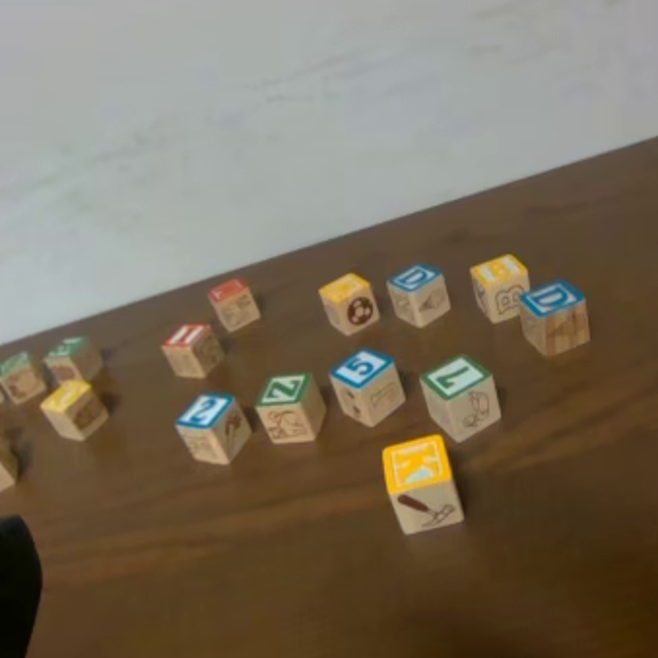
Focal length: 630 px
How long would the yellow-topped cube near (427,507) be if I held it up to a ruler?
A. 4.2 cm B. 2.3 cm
A. 4.2 cm
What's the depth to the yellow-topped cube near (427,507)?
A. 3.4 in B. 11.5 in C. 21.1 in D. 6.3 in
B. 11.5 in
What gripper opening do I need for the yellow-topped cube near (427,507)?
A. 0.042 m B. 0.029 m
B. 0.029 m
